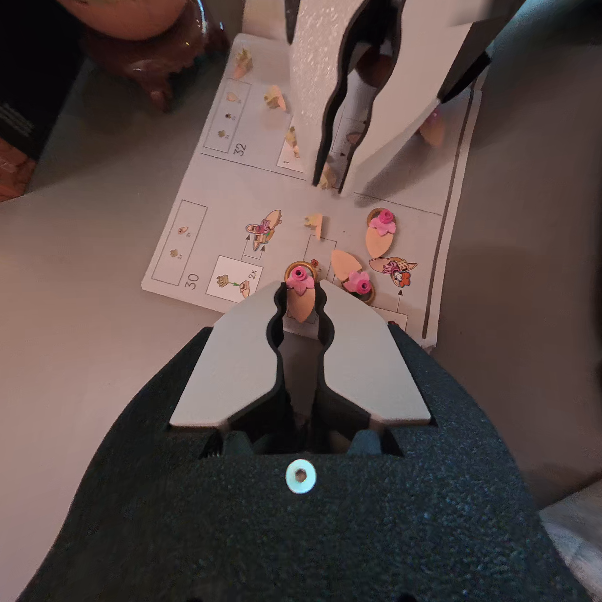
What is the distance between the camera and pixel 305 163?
0.132 meters

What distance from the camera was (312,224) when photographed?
0.154 metres

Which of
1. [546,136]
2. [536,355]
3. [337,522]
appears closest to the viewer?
[337,522]

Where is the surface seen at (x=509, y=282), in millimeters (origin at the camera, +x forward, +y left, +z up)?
(156, -129, 12)

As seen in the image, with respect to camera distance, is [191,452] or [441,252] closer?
[191,452]

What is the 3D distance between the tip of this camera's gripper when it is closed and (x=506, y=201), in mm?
146

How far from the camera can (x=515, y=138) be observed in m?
0.172

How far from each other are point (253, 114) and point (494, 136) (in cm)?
16.5

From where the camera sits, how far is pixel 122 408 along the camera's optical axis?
0.144 m

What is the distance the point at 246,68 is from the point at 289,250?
13.5 cm

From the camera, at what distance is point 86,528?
1.83 inches

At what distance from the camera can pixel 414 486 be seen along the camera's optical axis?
0.048 m

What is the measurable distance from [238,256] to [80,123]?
0.478 ft

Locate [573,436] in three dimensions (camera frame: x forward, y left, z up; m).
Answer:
(0.143, -0.154, -0.076)

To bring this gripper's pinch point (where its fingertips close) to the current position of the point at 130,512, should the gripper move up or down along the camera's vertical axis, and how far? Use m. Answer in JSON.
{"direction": "down", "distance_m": 0.047}

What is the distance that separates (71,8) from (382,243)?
202 mm

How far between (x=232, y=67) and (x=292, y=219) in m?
0.121

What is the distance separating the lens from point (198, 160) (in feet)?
0.552

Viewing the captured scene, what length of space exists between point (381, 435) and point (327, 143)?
4.99 inches

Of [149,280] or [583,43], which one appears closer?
[149,280]

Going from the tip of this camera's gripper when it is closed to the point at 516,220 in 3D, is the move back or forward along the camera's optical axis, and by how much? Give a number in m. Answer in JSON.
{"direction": "forward", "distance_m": 0.018}

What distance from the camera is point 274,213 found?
0.162 metres

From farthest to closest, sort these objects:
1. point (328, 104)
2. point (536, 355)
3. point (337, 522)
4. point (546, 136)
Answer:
point (546, 136) > point (536, 355) > point (328, 104) > point (337, 522)

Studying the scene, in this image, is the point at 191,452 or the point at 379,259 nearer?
the point at 191,452

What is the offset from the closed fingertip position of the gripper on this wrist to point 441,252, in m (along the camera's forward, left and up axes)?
(0.015, -0.088, 0.022)

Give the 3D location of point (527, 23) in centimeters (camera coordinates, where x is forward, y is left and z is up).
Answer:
(18.6, -16.7, 20.4)

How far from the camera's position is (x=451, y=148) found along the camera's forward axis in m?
0.170
